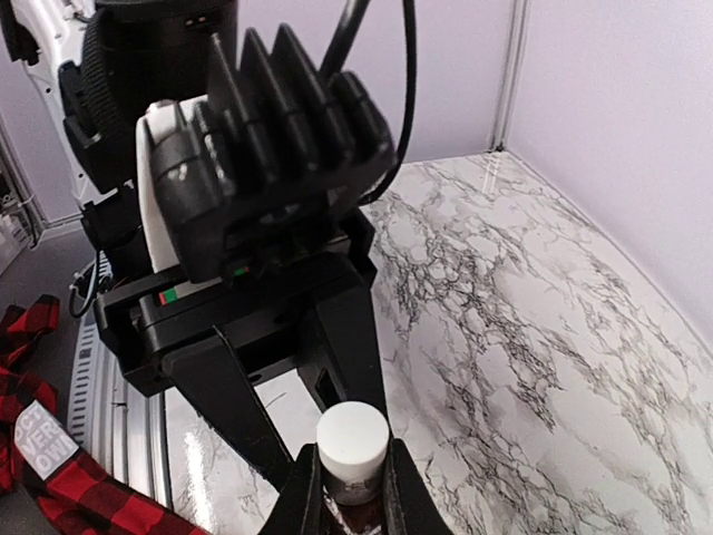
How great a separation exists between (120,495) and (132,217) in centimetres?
32.5

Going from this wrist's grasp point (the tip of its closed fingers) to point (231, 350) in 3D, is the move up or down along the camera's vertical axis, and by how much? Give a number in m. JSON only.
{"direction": "up", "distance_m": 0.028}

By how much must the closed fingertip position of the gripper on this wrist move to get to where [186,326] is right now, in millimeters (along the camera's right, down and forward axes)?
(-46, -34, 7)

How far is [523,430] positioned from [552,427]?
35mm

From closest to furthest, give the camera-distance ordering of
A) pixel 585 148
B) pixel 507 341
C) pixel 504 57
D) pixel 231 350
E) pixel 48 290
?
pixel 231 350, pixel 507 341, pixel 48 290, pixel 585 148, pixel 504 57

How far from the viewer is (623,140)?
51.3 cm

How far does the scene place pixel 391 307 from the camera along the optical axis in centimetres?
46.8

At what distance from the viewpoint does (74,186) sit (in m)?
0.375

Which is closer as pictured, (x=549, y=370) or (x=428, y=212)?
(x=549, y=370)

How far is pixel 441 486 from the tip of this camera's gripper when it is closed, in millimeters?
277

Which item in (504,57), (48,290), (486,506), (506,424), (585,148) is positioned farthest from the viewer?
(504,57)

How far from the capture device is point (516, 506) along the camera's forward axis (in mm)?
285

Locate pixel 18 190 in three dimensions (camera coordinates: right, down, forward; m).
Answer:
(-0.623, -0.141, 0.534)

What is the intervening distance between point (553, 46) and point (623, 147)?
0.823 feet

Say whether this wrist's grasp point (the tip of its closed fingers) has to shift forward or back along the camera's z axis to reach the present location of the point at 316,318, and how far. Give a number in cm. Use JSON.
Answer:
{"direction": "forward", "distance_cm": 2.1}

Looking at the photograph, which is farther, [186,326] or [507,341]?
[507,341]

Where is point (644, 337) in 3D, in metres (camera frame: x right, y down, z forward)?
(0.411, 0.100, 0.415)

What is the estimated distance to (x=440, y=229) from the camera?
579 millimetres

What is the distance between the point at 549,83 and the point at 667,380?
0.583m

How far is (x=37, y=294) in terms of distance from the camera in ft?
1.578

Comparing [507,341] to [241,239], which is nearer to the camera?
[241,239]

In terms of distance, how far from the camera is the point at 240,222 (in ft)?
0.167

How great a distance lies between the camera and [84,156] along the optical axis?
16.9cm

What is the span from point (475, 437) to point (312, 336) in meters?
0.299

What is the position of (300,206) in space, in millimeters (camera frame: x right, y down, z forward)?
(-7, -8, 56)

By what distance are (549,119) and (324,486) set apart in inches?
31.42

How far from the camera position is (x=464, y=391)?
381 millimetres
